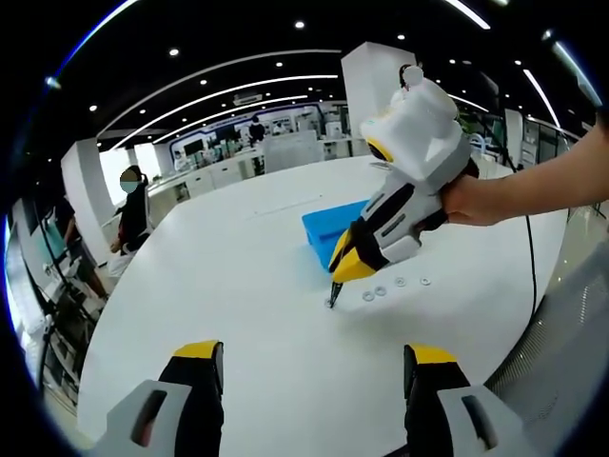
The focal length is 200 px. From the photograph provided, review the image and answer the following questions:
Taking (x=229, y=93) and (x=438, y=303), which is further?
(x=229, y=93)

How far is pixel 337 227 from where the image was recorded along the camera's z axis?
39.5 centimetres

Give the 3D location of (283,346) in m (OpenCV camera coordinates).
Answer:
(-0.037, 0.119, 0.217)

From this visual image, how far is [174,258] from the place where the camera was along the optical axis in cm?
43.1

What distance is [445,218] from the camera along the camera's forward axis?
0.14 meters

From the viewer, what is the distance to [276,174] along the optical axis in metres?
0.96

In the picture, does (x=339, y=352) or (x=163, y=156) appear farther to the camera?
(x=163, y=156)

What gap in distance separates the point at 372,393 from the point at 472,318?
0.530ft

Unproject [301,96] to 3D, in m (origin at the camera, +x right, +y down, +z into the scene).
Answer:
(-0.363, -4.150, 4.426)

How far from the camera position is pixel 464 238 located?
325mm

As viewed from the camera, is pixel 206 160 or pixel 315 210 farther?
pixel 206 160

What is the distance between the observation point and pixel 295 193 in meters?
0.66

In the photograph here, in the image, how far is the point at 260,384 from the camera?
0.18 m

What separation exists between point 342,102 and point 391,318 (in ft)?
20.17

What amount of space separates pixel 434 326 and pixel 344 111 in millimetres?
5150

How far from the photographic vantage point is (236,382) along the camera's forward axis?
17.8 centimetres

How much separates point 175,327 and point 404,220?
0.35 m

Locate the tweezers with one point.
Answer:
(334, 290)
